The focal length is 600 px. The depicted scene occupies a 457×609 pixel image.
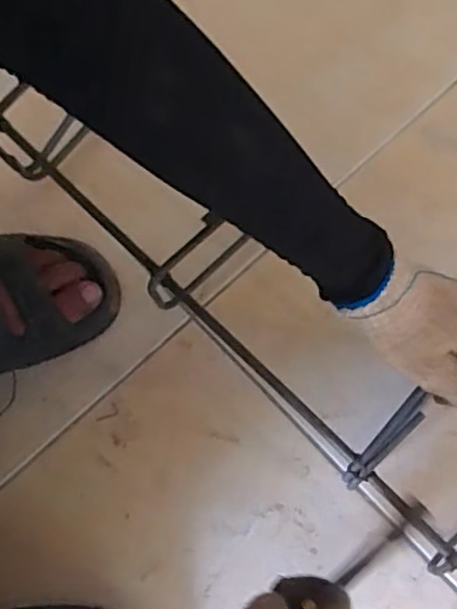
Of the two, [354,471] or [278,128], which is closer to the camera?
[278,128]

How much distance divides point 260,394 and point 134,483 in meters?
0.134

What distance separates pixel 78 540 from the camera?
1.687 feet

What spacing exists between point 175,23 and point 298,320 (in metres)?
0.269

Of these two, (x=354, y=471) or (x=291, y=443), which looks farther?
(x=291, y=443)

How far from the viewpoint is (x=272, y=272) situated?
561 mm

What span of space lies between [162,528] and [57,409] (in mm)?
140

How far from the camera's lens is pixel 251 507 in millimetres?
501

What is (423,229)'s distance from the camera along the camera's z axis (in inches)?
22.00

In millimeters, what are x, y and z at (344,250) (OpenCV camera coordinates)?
(77, -33, 396)

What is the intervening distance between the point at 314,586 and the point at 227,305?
0.265 metres

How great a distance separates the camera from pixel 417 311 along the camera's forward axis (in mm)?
403

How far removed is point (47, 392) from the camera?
0.560m

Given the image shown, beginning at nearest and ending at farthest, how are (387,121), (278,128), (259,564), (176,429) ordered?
(278,128)
(259,564)
(176,429)
(387,121)

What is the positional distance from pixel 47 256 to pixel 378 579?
401mm

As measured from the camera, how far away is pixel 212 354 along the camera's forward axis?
1.809 ft

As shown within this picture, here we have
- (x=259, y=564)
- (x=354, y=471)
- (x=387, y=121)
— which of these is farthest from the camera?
(x=387, y=121)

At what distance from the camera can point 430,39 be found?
0.631 meters

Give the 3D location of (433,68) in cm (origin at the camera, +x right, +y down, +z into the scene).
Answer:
(20.7, -23.1, 62.2)

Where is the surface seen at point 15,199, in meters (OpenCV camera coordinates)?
(-0.195, -0.091, 0.646)

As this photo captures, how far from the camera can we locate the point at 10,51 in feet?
1.122

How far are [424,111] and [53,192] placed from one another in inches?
14.47
